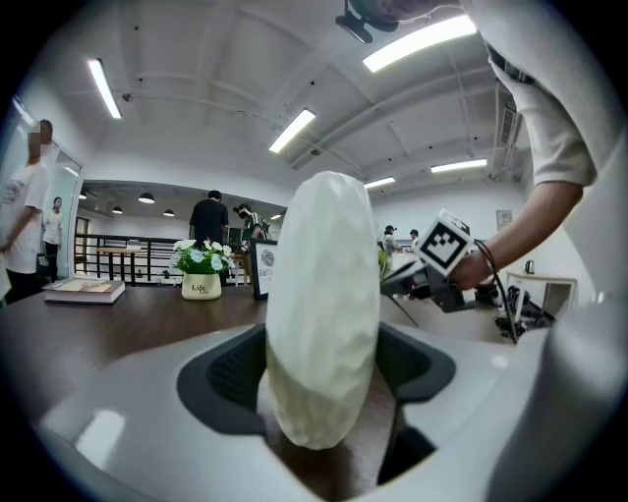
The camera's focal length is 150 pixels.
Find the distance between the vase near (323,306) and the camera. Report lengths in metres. Roughly 0.07 metres from the viewpoint.
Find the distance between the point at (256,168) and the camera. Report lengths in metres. Roughly 3.37 metres from the viewpoint.
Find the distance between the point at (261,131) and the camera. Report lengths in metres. Roughly 2.73 metres from the viewpoint.
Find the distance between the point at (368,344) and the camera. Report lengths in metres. Roughly 0.08 metres from the viewpoint.
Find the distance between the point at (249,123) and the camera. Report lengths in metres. Roughly 2.47 metres from the viewpoint.
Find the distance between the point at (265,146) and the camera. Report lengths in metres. Roughly 3.28 metres from the viewpoint.
